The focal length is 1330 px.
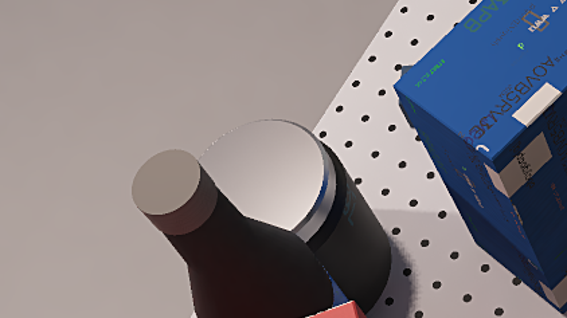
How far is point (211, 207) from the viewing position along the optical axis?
1.736 feet

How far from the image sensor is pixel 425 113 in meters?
0.595

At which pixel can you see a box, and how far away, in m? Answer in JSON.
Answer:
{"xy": [555, 121], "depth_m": 0.579}

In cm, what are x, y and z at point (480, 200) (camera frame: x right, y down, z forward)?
(9.4, 2.0, 63.9)

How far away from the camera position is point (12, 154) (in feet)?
6.972

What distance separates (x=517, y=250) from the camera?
655mm

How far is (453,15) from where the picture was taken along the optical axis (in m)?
0.816

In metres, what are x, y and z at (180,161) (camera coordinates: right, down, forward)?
(-0.041, 0.001, 0.528)

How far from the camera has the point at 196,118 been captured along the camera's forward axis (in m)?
2.023

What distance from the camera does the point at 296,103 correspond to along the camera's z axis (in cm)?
196.7

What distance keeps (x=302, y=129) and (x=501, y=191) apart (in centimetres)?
12.7

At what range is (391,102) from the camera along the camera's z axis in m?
0.798
